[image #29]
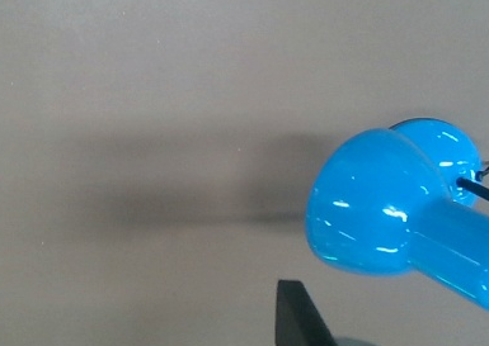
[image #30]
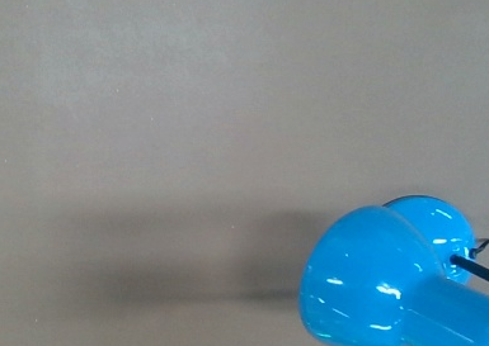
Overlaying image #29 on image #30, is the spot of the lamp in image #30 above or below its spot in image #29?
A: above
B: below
B
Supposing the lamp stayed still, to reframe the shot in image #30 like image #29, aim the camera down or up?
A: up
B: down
B
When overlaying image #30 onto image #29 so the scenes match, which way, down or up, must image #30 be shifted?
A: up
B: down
A
